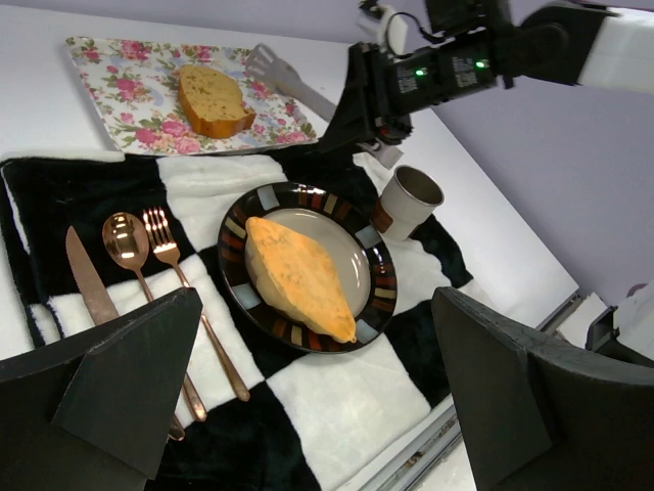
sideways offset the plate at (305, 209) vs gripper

About 2.5 centimeters to the left, I think.

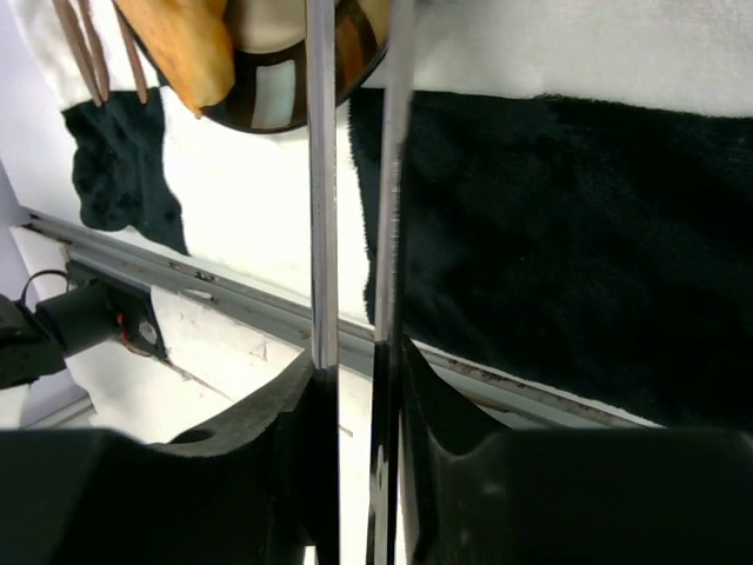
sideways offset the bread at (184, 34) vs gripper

About 7.2 centimeters to the left, I think.

